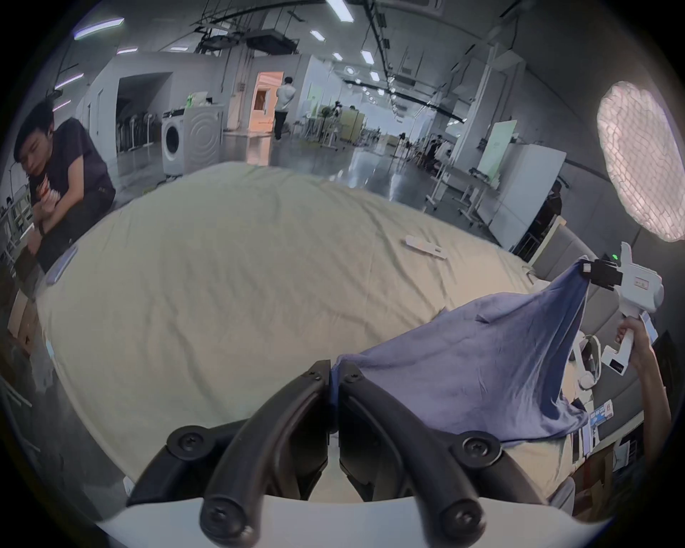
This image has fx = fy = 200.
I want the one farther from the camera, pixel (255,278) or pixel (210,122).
pixel (210,122)

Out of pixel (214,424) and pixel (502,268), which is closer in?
pixel (214,424)

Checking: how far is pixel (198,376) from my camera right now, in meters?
0.210 meters

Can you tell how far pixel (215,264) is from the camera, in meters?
0.367 meters

